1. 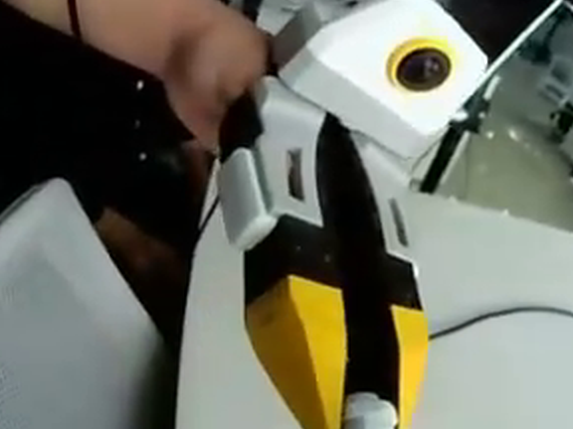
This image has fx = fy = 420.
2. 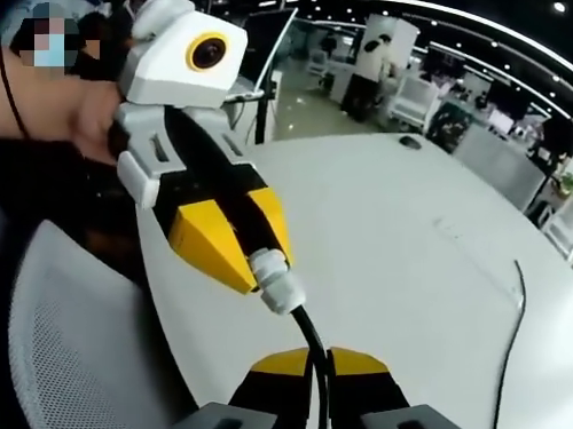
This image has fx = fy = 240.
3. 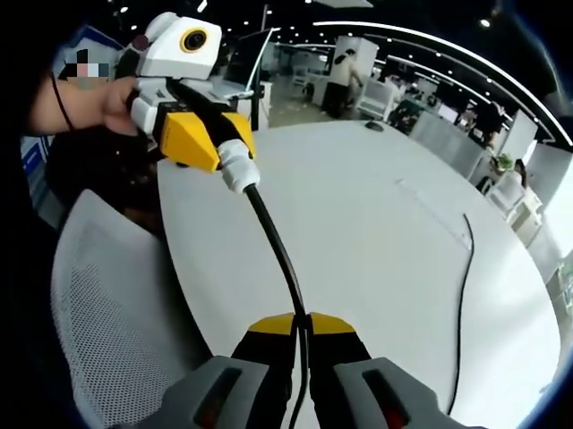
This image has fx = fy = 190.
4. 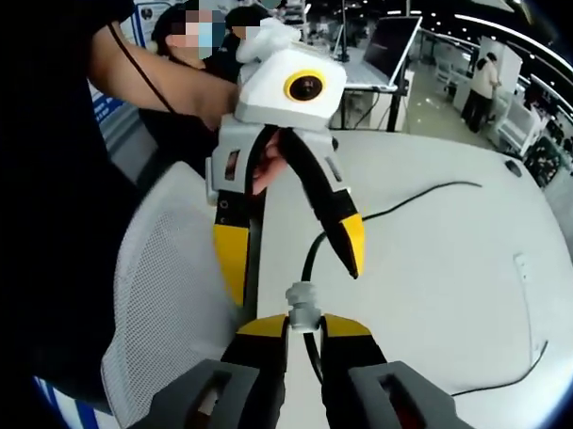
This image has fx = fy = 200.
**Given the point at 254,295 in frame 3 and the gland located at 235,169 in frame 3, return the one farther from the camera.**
The point at 254,295 in frame 3 sits farther back.

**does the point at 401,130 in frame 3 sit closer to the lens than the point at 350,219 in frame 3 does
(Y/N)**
N

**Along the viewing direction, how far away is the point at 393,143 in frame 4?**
Somewhere near 474 mm.

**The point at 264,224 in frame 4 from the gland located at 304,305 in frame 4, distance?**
I get 254 mm.

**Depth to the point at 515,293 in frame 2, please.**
The depth is 347 mm.

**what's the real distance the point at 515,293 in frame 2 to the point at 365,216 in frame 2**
roughly 420 mm

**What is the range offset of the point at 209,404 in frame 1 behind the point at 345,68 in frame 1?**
My estimate is 166 mm.

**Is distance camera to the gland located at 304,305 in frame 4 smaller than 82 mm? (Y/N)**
N

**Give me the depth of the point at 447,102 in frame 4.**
Looks like 2496 mm.

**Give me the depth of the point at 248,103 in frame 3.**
Roughly 1596 mm from the viewpoint.

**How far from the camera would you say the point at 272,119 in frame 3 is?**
2648 mm from the camera.

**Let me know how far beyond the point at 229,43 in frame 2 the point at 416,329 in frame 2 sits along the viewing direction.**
The point at 416,329 in frame 2 is 162 mm farther back.

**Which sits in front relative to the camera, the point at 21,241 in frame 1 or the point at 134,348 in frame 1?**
Should be the point at 21,241 in frame 1.

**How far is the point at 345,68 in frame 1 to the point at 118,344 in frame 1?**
Roughly 301 mm.

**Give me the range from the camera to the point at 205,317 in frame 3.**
I'd say 211 mm.

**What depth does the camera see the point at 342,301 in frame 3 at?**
It's about 253 mm away.

